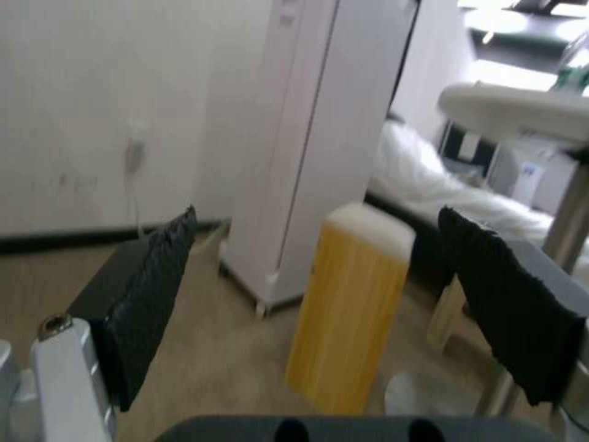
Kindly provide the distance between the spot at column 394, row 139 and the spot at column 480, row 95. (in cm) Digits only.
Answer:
131.9
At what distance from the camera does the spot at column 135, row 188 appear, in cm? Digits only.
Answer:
118.0
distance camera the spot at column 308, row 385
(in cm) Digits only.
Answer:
87.5
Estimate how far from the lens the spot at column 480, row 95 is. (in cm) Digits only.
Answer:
64.6
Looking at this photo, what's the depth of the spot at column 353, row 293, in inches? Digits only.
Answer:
31.7
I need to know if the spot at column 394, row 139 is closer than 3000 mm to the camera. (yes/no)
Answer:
yes
